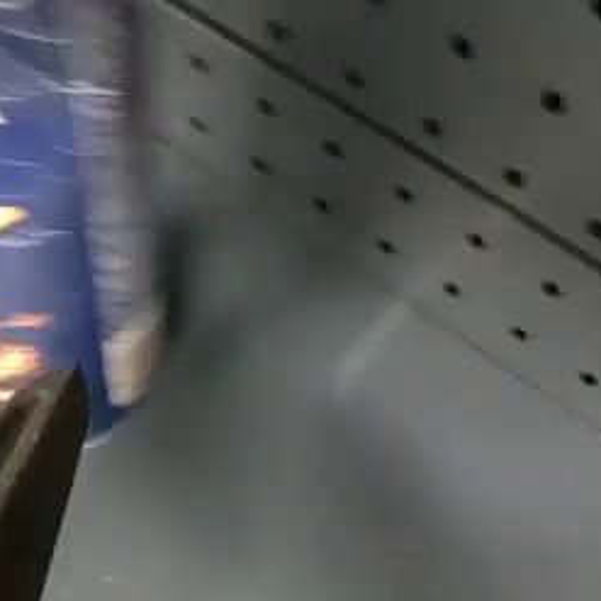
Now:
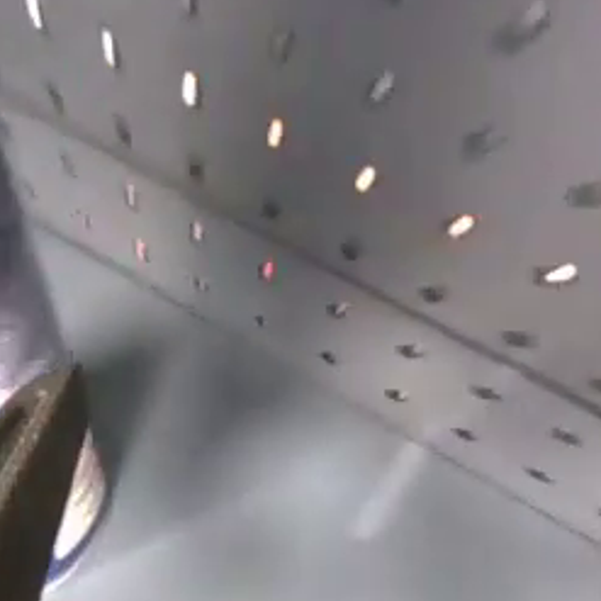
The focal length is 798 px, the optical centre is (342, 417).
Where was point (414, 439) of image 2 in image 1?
[401, 296]
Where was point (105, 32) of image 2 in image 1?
out of view
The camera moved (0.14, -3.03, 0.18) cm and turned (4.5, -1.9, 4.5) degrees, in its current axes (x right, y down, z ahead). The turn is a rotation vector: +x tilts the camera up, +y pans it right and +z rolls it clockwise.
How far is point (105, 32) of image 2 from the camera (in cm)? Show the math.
In image 1: out of view, so can't triangulate
Depth ≈ 21.4 cm
